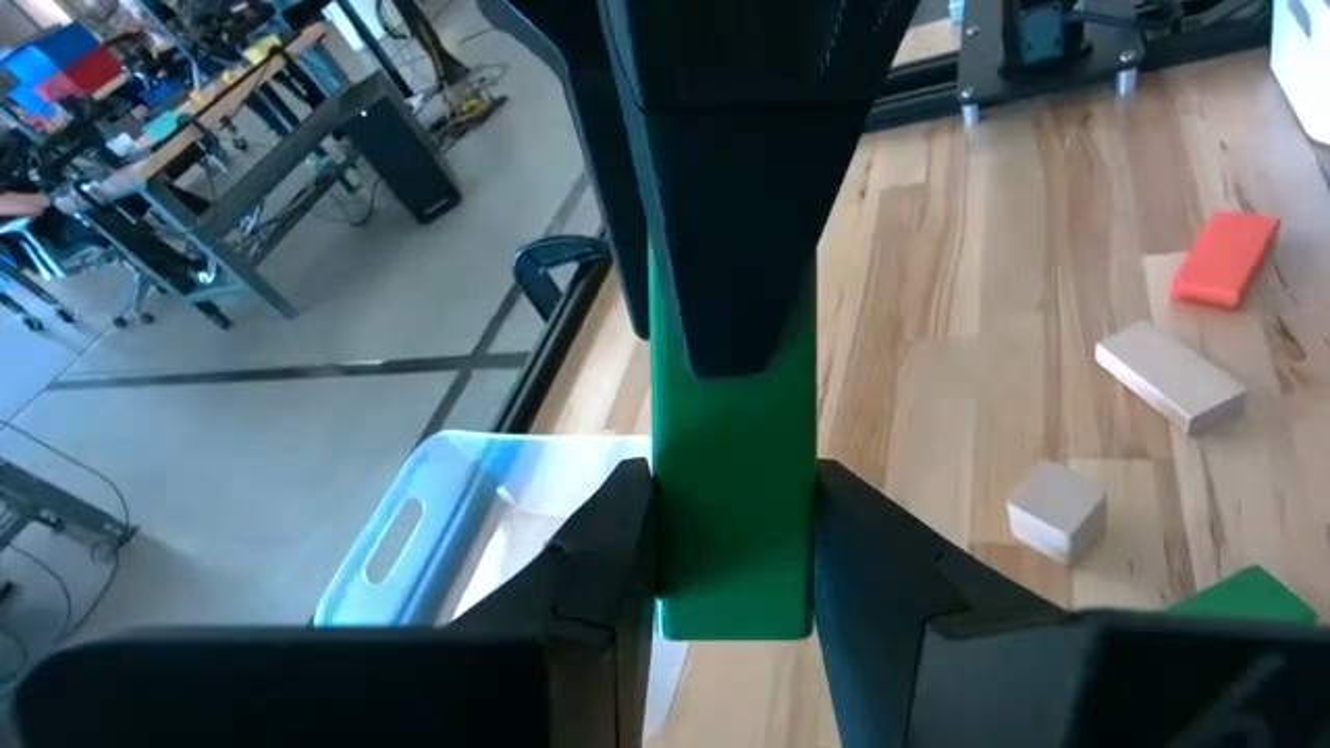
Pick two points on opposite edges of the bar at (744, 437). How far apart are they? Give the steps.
Physical span ≈ 2.3 cm
Edges: (653, 437), (815, 437)
Span in the image = 815 − 653 = 162 px
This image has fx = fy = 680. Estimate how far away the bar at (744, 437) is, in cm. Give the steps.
Distance = focal length × physical span ÷ span in the image = 680 × 2.3 ÷ 162 = 9.7 cm
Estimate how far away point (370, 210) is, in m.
4.019
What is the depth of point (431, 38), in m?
4.735
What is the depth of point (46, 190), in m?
3.422
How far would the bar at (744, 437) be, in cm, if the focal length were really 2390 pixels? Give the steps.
Distance = focal length × physical span ÷ span in the image = 2390 × 2.3 ÷ 162 = 33.9 cm
